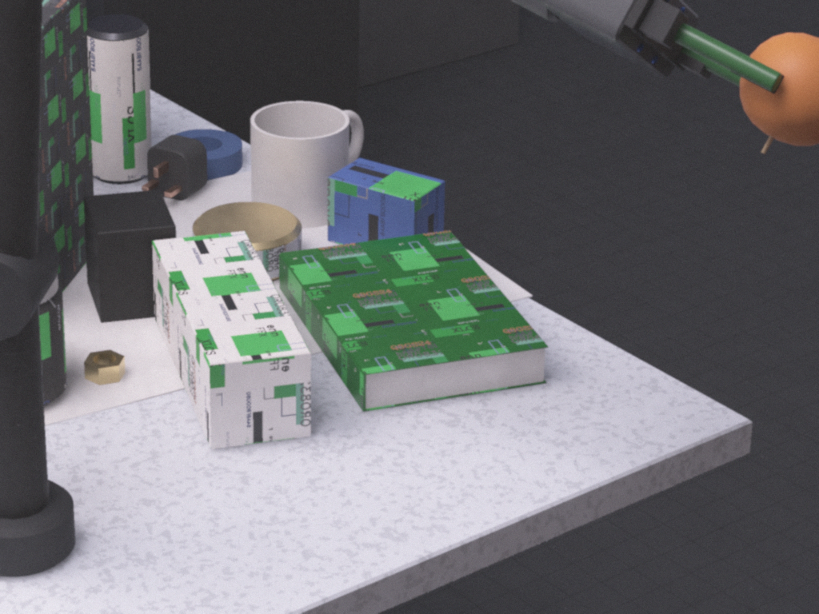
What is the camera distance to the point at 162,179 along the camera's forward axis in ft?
6.673

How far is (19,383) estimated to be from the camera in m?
1.490

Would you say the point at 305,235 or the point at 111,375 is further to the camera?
the point at 305,235

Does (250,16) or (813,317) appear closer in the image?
(250,16)

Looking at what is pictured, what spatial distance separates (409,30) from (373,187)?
2.341m

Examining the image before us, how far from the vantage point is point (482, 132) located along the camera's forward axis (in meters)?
4.062

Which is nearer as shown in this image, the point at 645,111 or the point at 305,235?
the point at 305,235

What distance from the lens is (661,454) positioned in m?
1.687

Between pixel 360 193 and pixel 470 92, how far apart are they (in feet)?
7.549

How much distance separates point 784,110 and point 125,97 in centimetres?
82.7

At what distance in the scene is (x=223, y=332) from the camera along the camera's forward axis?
5.538ft

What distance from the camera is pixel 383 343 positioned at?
1.756 metres

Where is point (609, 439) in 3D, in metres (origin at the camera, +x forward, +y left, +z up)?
(1.704, -0.138, -0.091)

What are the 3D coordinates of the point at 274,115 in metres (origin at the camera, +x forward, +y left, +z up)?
(2.023, 0.110, 0.157)

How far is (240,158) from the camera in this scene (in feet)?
6.869

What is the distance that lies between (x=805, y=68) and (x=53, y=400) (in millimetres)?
638

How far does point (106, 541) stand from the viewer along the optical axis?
62.00 inches
